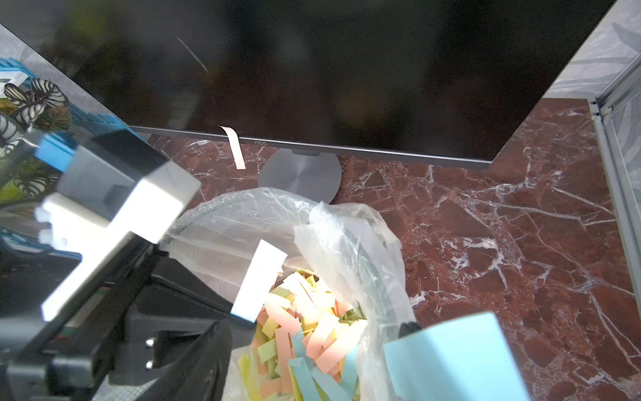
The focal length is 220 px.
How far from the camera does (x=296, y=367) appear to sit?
11.74 inches

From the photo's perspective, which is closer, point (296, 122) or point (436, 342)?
point (436, 342)

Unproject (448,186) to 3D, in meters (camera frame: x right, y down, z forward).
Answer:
(0.268, -0.029, 0.445)

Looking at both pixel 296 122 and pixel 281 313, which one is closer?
pixel 296 122

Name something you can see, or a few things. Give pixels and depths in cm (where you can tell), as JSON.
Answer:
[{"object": "monitor", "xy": [312, 69], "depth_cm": 21.9}, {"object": "bag-lined bin", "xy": [350, 222]}, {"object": "blue note", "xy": [451, 358], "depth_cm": 5.8}, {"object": "pink sticky note", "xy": [234, 150], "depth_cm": 37.6}, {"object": "pale strip", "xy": [258, 281], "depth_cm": 15.9}]

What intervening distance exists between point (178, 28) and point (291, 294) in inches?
13.43

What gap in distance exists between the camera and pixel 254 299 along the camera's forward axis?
162 millimetres

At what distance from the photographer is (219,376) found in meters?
0.085

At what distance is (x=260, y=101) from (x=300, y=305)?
0.279 m

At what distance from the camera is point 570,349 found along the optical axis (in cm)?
31.1

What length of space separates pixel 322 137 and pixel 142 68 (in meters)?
0.249

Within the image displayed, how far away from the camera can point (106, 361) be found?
0.117 m

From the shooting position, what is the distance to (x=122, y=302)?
127mm

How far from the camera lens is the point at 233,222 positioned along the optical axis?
219 millimetres

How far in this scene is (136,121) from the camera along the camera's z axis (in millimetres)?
432

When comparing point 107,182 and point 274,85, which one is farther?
point 274,85

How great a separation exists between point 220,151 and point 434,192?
0.547 metres

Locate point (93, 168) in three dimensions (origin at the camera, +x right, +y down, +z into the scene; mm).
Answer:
(-93, -13, 95)
